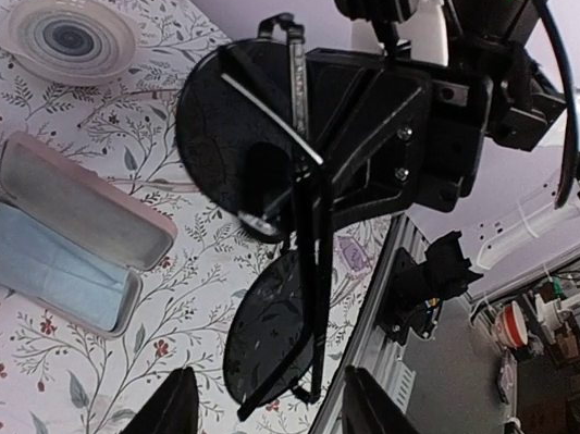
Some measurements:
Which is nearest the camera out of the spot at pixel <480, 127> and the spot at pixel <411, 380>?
The closer one is the spot at pixel <480, 127>.
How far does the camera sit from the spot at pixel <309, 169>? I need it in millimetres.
That's 99 mm.
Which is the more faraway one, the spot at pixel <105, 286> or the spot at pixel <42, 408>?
Looks like the spot at pixel <105, 286>.
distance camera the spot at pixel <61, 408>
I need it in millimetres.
Its depth is about 224 mm.
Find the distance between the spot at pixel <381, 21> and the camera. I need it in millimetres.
135 mm.
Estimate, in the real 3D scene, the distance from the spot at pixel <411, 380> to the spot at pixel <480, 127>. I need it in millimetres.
Just about 478 mm.
